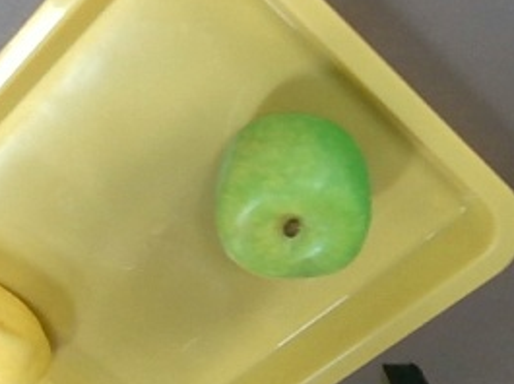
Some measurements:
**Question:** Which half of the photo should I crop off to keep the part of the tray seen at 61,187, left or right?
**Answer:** right

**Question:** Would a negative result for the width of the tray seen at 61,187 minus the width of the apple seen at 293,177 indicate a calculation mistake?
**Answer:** yes

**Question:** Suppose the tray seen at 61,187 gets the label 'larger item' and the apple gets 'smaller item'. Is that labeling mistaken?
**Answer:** no

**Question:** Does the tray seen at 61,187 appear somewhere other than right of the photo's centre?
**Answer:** yes

